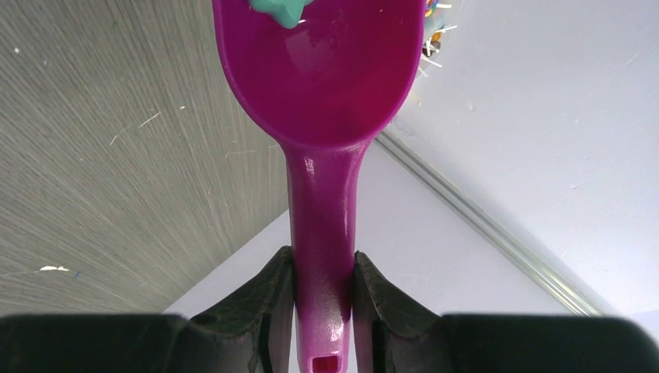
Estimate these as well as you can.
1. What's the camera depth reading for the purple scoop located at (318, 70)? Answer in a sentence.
Looking through the camera, the purple scoop located at (318, 70) is about 9.3 centimetres away.
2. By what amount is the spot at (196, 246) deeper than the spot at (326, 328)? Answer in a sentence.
Depth-wise, the spot at (196, 246) exceeds the spot at (326, 328) by 36.3 centimetres.
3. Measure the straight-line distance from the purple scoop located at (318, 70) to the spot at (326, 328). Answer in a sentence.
The segment joining the purple scoop located at (318, 70) and the spot at (326, 328) has a length of 8.4 centimetres.
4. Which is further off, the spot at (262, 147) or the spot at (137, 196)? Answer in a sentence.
Of the spot at (262, 147) and the spot at (137, 196), the camera is farther from the spot at (262, 147).
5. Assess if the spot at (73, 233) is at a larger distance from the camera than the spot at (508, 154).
Nope.
